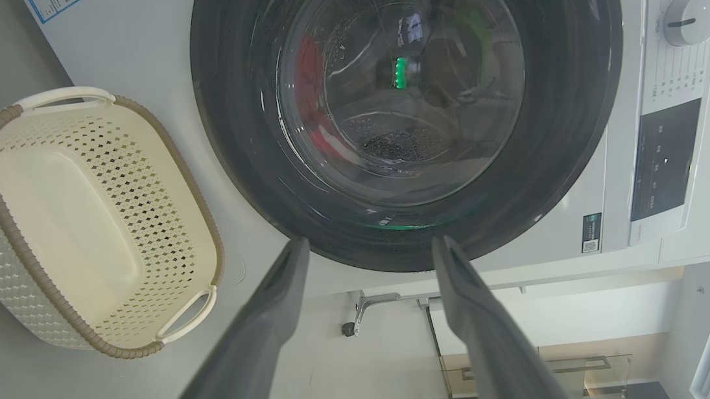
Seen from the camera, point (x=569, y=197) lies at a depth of 0.422 m.
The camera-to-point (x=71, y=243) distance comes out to 0.443 m.
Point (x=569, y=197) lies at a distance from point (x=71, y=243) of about 0.698 m.
